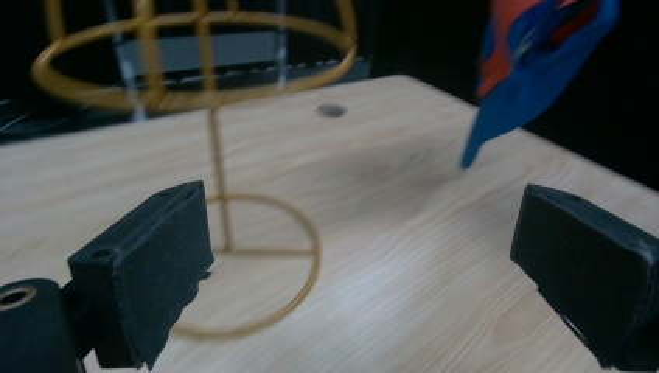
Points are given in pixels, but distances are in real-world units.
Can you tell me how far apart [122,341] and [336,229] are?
0.28 m

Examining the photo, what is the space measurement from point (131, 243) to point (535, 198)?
0.308 ft

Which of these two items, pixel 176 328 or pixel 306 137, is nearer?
pixel 176 328

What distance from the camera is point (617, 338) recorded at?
6.6cm

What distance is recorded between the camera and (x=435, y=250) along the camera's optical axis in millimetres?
324

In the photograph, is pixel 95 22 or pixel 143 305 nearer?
pixel 143 305

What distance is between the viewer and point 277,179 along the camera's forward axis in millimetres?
395

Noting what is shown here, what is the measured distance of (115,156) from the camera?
40.7 centimetres

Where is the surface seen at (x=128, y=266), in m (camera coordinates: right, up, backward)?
(-0.036, -0.014, -0.060)

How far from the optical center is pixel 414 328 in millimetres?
257

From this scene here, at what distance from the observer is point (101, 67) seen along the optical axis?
1509 mm

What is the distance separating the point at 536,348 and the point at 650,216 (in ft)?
0.92

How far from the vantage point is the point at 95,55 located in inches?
57.87

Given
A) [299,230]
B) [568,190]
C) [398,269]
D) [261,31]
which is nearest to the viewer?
[398,269]

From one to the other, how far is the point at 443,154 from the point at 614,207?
8.25 inches

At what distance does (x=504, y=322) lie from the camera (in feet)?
0.88

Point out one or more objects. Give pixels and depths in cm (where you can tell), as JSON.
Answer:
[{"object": "stand", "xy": [218, 156]}, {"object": "cap", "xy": [536, 62], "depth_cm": 26.0}]

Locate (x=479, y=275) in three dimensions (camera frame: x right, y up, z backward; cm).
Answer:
(13.5, -8.0, -30.4)
